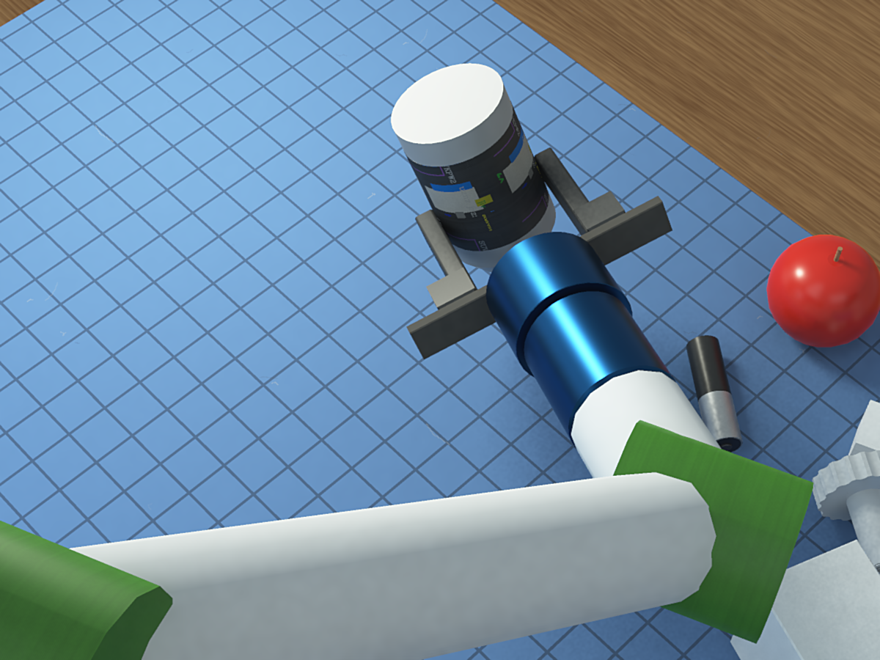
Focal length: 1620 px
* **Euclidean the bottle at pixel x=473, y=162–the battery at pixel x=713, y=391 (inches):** 7.6
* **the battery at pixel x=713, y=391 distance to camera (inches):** 34.0
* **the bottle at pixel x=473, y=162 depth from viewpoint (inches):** 30.5
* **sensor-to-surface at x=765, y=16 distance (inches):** 84.2
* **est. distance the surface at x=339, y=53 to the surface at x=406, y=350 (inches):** 9.0
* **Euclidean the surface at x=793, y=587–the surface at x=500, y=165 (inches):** 9.5
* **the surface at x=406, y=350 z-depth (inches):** 35.3
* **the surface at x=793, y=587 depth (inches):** 29.3
